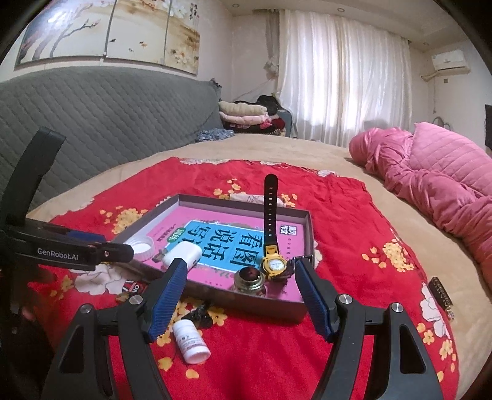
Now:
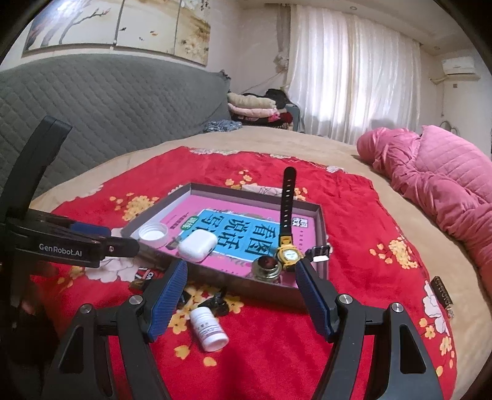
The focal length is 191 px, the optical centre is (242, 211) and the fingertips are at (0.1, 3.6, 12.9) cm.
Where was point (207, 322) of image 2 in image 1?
[188, 335]
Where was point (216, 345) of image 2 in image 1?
[198, 358]
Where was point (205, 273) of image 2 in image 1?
[189, 285]
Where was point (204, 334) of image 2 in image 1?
[185, 347]
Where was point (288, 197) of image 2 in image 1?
[271, 205]
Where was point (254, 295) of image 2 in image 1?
[237, 307]
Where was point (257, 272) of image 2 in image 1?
[239, 284]
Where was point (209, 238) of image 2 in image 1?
[194, 250]
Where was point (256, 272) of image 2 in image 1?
[238, 284]
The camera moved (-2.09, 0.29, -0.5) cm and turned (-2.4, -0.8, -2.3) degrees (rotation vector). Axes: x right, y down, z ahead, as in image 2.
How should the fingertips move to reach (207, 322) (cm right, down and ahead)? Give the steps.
Match in image 1: (188, 335)
Lens distortion: too large to triangulate
Depth ~ 16.3 cm
Right of the camera ~ -3.4 cm
Down from the camera ~ 11.1 cm
From the fingertips = (right, down, depth) - fingertips = (-3.4, 11.1, 16.3) - (0.1, 3.6, 12.9) = (-3.5, 7.5, 3.4) cm
Between the fingers? no
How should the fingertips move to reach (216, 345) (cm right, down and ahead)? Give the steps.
Match in image 1: (198, 358)
Lens distortion: too large to triangulate
Depth ~ 15.0 cm
Right of the camera ~ -2.5 cm
Down from the camera ~ 13.0 cm
From the fingertips = (right, down, depth) - fingertips = (-2.5, 13.0, 15.0) - (0.1, 3.6, 12.9) = (-2.6, 9.4, 2.1) cm
Between the fingers? no
